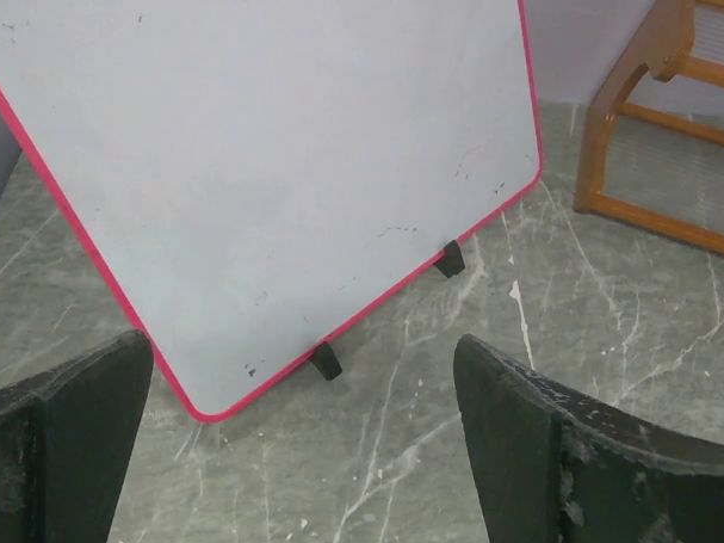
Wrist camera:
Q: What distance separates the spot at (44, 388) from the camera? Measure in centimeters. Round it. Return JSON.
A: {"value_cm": 9}
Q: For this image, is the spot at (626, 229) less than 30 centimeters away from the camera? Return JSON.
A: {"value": false}
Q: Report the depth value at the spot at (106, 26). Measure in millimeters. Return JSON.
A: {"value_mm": 270}
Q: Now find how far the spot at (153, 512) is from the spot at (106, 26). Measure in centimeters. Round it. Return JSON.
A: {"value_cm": 31}
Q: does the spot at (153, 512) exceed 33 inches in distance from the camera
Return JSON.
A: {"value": false}
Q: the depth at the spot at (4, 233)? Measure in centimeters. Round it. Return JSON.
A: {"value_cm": 45}
